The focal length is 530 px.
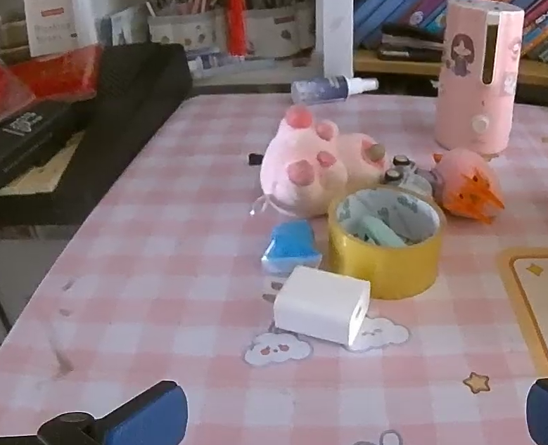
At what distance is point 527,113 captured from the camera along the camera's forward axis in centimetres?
64.7

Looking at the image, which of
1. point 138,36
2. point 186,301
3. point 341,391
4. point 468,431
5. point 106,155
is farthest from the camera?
point 138,36

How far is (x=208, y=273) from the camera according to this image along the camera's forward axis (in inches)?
15.56

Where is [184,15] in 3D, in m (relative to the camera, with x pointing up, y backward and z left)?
(0.358, -0.858, 0.164)

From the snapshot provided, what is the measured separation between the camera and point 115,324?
13.96 inches

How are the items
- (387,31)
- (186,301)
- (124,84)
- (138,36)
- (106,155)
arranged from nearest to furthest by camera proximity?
(186,301)
(106,155)
(124,84)
(387,31)
(138,36)

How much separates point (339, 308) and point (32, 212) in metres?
0.38

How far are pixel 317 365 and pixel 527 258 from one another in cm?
19.6

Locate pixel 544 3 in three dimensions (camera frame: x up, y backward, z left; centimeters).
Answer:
(34.5, -67.8, -39.8)

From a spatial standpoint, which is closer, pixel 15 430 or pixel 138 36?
pixel 15 430

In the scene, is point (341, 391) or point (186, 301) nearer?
point (341, 391)

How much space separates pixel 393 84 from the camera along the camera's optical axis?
0.73 meters

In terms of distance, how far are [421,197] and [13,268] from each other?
100.3 centimetres

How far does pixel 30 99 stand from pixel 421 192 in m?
0.51

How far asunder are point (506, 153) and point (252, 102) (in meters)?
0.34

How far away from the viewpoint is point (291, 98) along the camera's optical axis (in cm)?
69.7

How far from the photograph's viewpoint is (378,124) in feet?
2.04

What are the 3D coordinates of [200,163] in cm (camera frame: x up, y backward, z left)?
(6.3, -55.9, 8.0)

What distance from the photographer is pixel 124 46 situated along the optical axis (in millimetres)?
755

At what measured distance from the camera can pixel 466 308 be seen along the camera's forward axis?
0.34m

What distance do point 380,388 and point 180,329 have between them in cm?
13.9

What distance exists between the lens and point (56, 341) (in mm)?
344

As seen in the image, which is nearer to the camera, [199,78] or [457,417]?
[457,417]
